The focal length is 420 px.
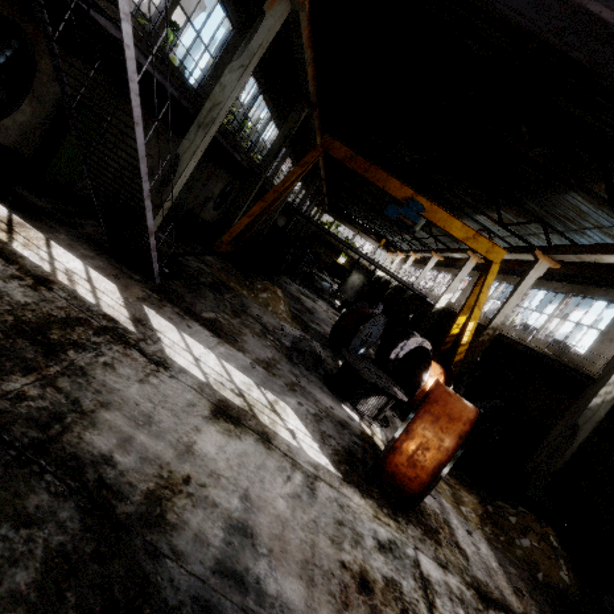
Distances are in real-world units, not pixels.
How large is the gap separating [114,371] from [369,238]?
66037mm

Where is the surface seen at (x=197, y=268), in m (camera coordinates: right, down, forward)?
(-3.63, -1.28, 13.61)

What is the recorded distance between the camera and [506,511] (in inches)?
369

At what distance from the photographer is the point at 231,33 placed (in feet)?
48.7

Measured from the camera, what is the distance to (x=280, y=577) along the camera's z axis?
4230 mm

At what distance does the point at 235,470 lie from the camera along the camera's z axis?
528cm

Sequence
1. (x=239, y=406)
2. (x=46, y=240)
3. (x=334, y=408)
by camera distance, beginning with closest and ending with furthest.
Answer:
(x=239, y=406), (x=46, y=240), (x=334, y=408)

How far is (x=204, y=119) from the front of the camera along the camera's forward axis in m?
10.7

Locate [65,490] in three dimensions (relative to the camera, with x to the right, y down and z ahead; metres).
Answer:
(-2.04, 1.53, 3.51)

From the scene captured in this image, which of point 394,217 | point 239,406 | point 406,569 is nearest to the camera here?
point 406,569

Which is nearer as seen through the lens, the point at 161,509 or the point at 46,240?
the point at 161,509

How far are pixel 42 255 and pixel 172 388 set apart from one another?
11.9 feet

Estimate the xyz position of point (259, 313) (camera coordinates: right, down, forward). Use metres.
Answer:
(-1.56, 0.18, 13.41)

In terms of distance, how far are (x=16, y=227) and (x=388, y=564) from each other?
8.24m

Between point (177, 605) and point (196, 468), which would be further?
point (196, 468)

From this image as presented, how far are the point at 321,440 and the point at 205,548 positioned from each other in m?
3.98

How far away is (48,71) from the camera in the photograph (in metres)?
8.85

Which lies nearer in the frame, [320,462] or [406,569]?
[406,569]

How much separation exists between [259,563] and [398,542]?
9.35 ft

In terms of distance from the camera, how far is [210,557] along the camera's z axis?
153 inches

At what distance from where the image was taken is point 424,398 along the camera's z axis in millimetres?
7005

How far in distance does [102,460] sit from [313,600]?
246 cm

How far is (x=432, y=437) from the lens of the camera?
265 inches
